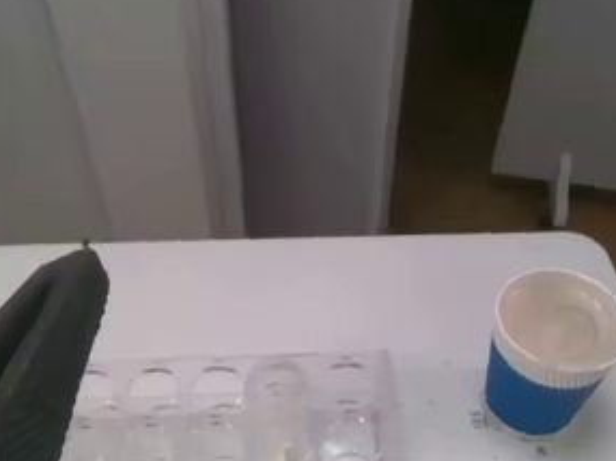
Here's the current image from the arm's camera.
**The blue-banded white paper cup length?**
10.1 cm.

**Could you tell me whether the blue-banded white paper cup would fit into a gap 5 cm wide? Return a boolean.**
False

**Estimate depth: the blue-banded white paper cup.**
39.1 cm.

